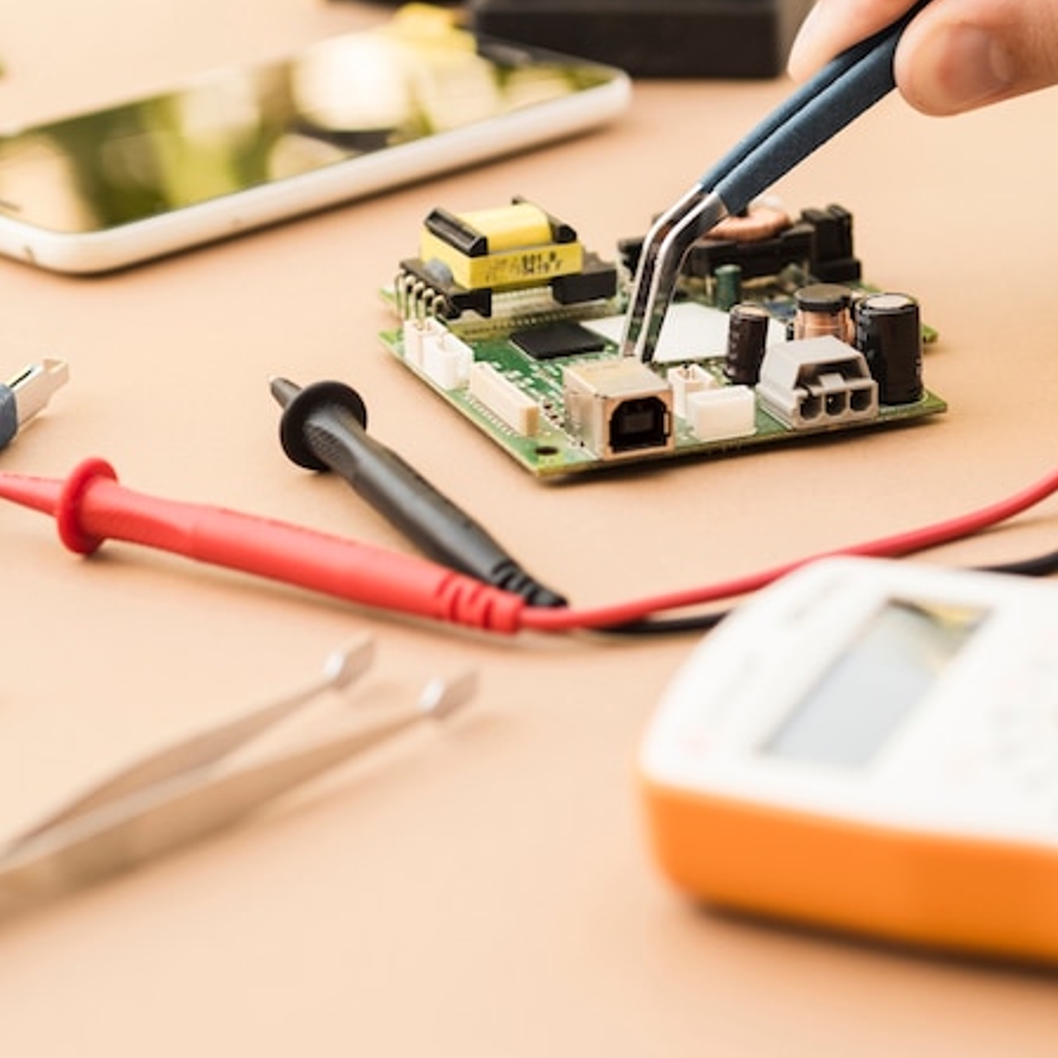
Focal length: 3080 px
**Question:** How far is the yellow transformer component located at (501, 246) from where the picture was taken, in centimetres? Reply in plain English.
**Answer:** The yellow transformer component located at (501, 246) sits 45.7 centimetres from the camera.

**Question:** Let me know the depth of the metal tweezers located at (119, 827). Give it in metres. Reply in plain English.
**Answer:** Relative to the camera, the metal tweezers located at (119, 827) sits at a depth of 0.341 metres.

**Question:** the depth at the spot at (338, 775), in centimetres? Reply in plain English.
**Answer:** The range from the camera to the spot at (338, 775) is 35.8 centimetres.

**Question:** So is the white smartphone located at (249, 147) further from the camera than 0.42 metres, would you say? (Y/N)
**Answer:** Y.

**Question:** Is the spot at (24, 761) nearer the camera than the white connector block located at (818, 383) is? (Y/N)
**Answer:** Y.

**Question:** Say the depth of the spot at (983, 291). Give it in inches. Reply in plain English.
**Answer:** The depth of the spot at (983, 291) is 18.8 inches.

